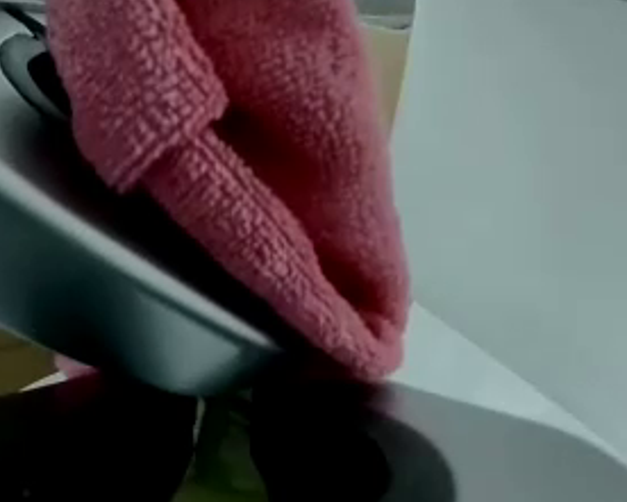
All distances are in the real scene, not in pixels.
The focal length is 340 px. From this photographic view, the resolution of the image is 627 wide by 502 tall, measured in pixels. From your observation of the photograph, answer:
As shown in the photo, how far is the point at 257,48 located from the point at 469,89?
25.5 centimetres

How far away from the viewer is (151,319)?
0.059 meters

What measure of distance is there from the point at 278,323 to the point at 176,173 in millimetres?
41

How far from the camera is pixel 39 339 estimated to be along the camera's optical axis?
0.180 feet

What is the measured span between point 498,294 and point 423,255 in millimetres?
75

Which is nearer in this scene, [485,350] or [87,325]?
[87,325]

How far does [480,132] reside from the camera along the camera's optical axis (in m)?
0.260

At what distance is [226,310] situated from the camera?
2.64 inches

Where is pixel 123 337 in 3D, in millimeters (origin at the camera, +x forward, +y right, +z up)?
(60, -36, -18)

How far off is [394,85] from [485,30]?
0.256 meters

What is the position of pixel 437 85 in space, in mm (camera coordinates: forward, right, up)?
(270, 109, 133)

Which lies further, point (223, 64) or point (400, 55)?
point (400, 55)

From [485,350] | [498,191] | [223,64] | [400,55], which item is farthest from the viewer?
[400,55]

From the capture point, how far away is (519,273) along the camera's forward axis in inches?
10.66

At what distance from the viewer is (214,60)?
0.177ft

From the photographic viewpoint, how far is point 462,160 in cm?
27.8

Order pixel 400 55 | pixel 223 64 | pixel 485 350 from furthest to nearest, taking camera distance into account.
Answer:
pixel 400 55 → pixel 485 350 → pixel 223 64

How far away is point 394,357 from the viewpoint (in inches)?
3.77

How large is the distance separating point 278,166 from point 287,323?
34 millimetres

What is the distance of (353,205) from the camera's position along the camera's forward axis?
7.2cm

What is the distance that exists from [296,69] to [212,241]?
36 millimetres

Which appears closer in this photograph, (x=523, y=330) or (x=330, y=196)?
(x=330, y=196)

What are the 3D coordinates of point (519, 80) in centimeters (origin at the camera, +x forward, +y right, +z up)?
(22.5, 15.5, 11.5)
